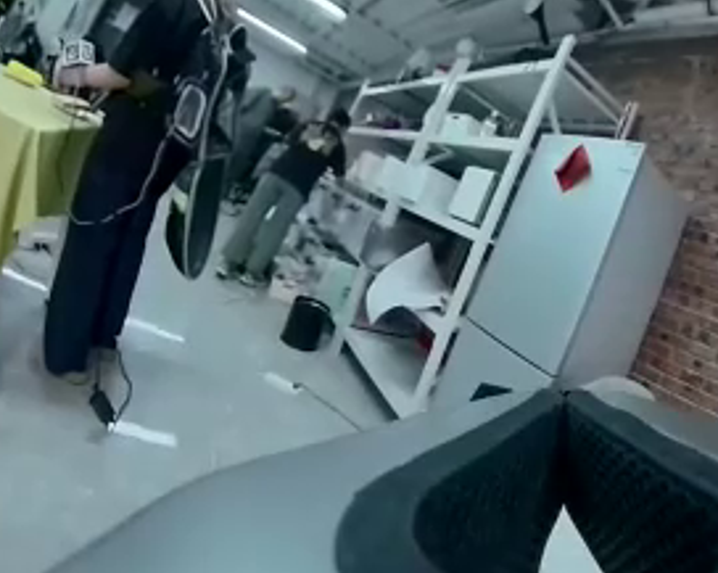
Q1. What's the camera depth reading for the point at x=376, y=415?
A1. 2.12 m

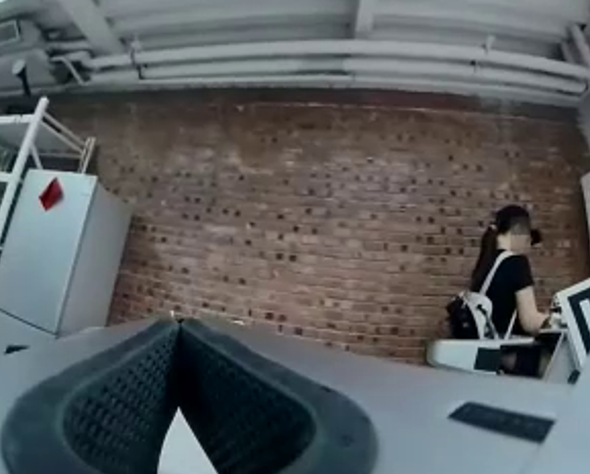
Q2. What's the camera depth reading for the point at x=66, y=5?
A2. 1.31 m

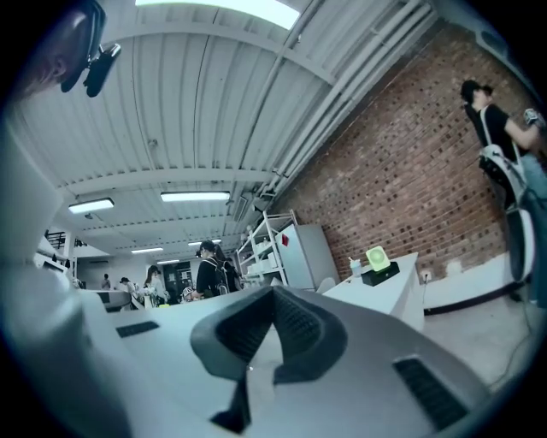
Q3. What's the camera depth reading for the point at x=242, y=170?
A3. 2.38 m

